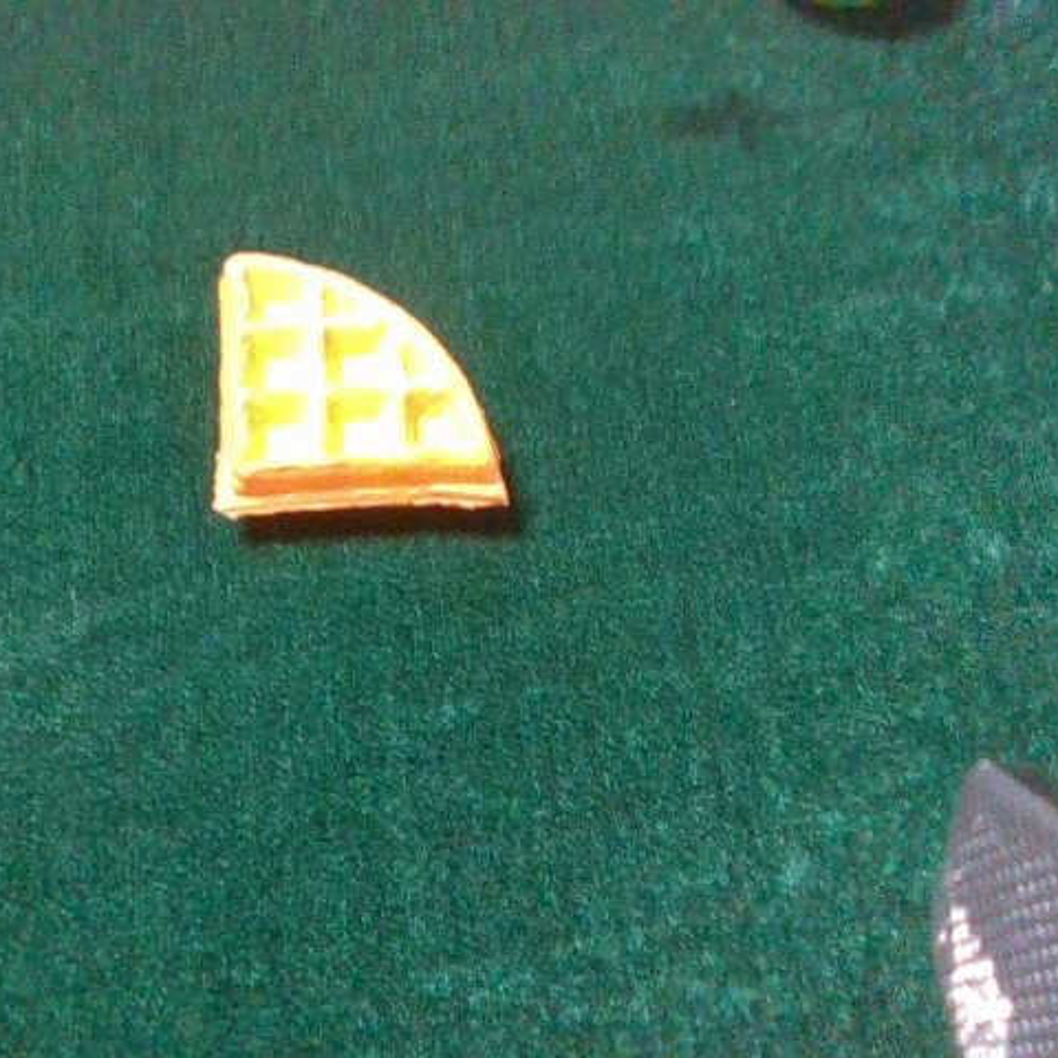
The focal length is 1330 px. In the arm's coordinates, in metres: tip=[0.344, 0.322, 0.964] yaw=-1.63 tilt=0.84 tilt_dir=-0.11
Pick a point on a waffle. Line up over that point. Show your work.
Waffle: pixel (351, 413)
Spot straight below the gripper: (359, 1057)
Error right in the picture ≈ -0.002 m
Error up in the picture ≈ 0.173 m
Picture right, in the arm's axes = (cos(yaw), sin(yaw)) = (cos(-1.63), sin(-1.63)) = (-0.059, -0.998)
Picture up, in the arm's axes = (-sin(yaw), cos(yaw)) = (0.998, -0.059)
Move = error right × picture right + error up × picture up = -0.002 × (-0.059, -0.998) + 0.173 × (0.998, -0.059) = (0.173, -0.008) m
Target = tip + move = (0.344, 0.322) + (0.173, -0.008) = (0.517, 0.314) m
Distance to move = √(0.173² + (-0.008)²) = 0.173 m
Lined up already (within 0.02 m)? 0.173 ≥ 0.02, so no
